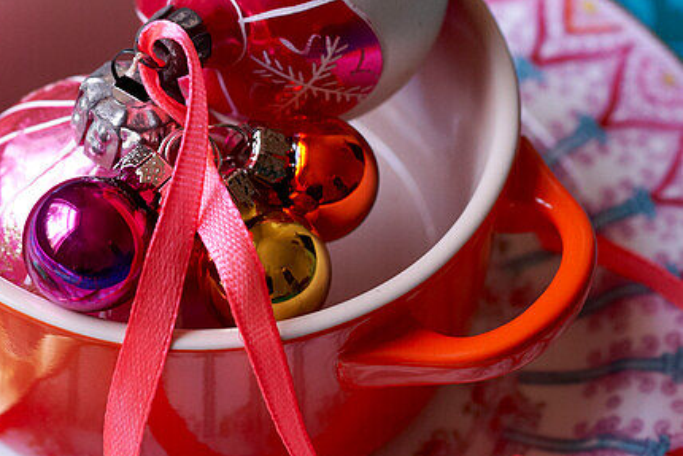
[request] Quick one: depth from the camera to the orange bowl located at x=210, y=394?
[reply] The depth is 37.9 cm.
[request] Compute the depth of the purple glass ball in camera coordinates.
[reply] Maybe 37.3 cm.
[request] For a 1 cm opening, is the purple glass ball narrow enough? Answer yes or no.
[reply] no
